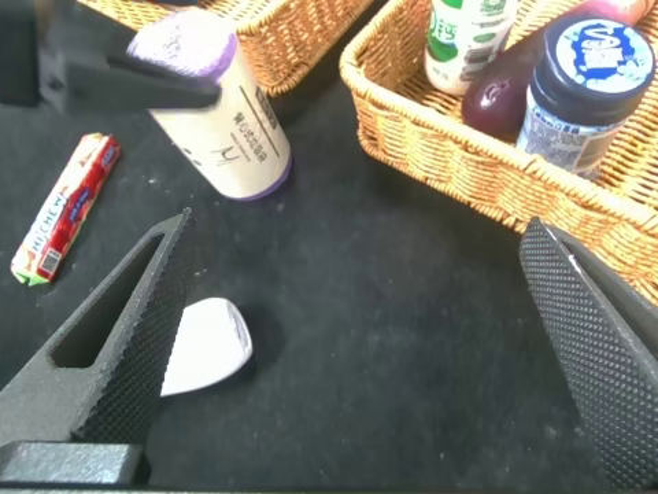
Query: Would cropping away the right half of this picture keep the red Hi-Chew stick located at (65, 207) in view?
Result: Yes.
Query: Suppose a coordinate system puts the white bottle located at (470, 22) at a higher x than the dark-blue-lidded jar located at (595, 69). Toward which image side, left or right, does x increase?
Result: Left.
Query: If the robot finishes with the dark-blue-lidded jar located at (595, 69) and moves on to the red Hi-Chew stick located at (65, 207), is its sideways motion in the image to the left or right?
Result: Left.
Query: Suppose two copies of the white bottle located at (470, 22) slid sideways at the same speed in opposite directions. Which way, right or left, is the one that exits the photo first going?
Result: Right.
